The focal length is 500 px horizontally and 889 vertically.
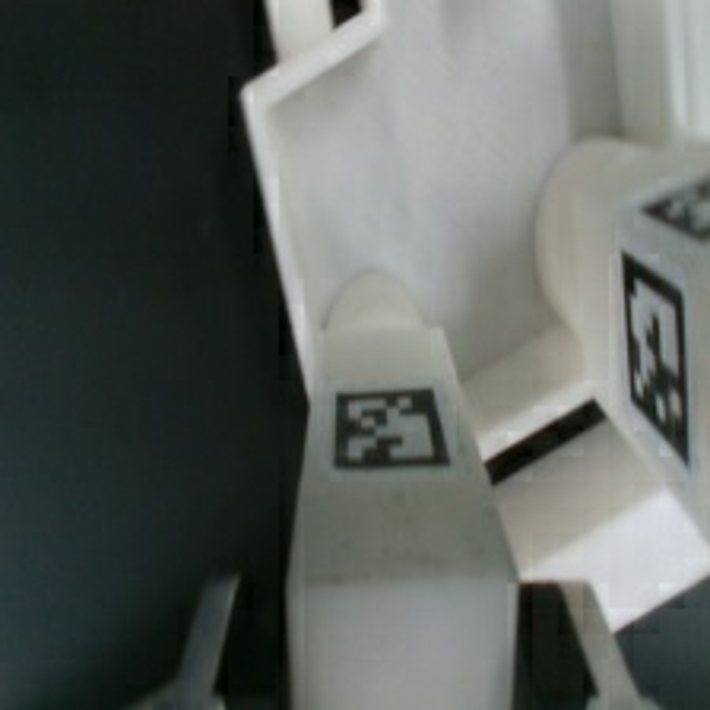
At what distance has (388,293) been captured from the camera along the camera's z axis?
145 millimetres

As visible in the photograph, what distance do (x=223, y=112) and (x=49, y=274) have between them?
0.196 ft

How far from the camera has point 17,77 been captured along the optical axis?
14.1cm

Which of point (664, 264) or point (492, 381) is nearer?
point (664, 264)

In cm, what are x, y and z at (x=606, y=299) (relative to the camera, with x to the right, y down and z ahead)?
(5.5, -0.6, 11.3)

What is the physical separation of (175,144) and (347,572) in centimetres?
10.8

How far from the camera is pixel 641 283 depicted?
98mm

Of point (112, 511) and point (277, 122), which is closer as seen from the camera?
point (277, 122)

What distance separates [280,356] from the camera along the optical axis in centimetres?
15.6

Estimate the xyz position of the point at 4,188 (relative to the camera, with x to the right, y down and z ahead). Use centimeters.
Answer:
(-10.3, -2.6, 14.6)

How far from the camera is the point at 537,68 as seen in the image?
5.62 inches

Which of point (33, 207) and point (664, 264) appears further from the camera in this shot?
point (33, 207)

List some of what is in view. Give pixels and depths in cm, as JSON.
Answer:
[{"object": "black table", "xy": [112, 286], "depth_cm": 15.1}, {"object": "flat white panel", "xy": [397, 160], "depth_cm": 14.5}]

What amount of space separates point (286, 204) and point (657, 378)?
8.5cm

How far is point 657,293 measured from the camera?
0.304 feet

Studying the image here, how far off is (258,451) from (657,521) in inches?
4.59

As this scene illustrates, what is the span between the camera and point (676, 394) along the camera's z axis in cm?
9.1

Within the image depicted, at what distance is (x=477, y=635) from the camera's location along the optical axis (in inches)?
2.53
